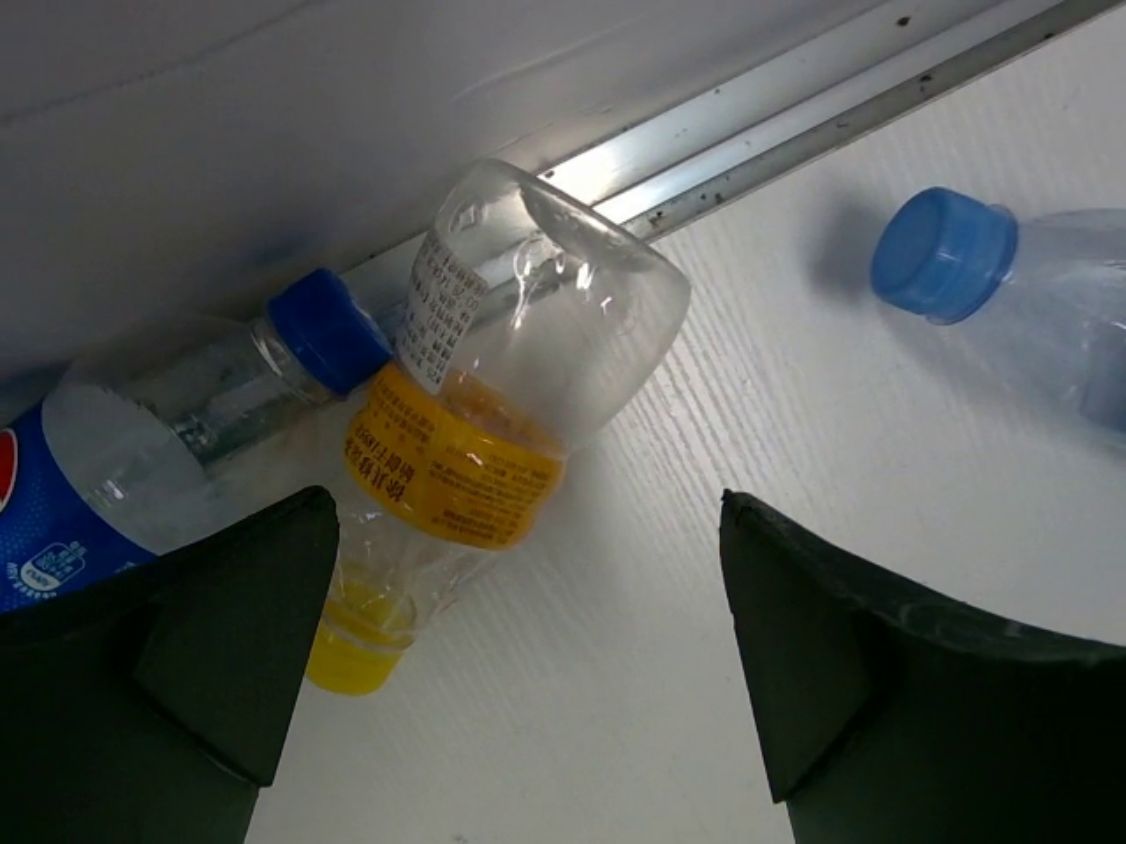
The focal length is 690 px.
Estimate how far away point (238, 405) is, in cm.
19.0
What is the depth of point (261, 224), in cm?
16.0
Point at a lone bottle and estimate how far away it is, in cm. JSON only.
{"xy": [1038, 291], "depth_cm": 18.4}
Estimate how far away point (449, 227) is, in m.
0.160
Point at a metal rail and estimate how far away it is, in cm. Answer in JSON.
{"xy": [792, 123], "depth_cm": 21.8}
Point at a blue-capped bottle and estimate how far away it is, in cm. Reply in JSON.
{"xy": [159, 466], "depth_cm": 17.5}
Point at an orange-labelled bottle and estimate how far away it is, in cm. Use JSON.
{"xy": [467, 449], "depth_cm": 15.9}
